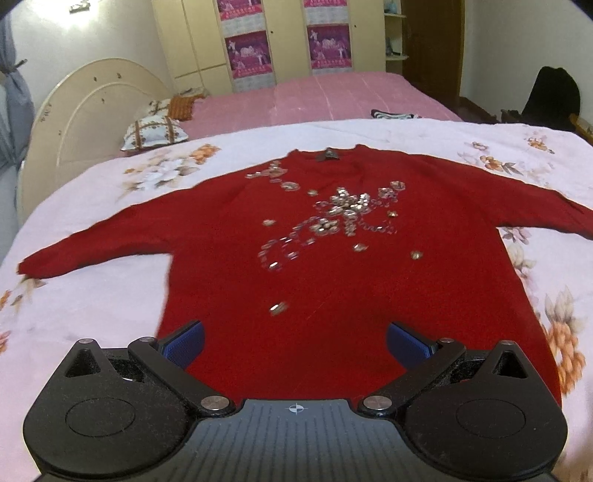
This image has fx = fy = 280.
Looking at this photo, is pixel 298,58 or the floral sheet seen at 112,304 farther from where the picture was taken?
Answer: It would be pixel 298,58.
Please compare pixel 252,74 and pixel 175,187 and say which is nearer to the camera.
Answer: The nearer one is pixel 175,187.
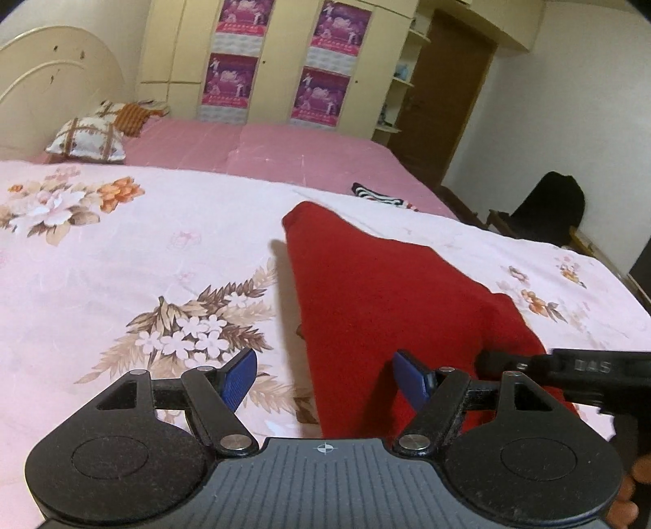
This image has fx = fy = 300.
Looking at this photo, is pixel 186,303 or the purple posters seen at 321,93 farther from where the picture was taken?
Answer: It would be the purple posters seen at 321,93.
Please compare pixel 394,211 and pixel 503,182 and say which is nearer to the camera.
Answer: The nearer one is pixel 394,211.
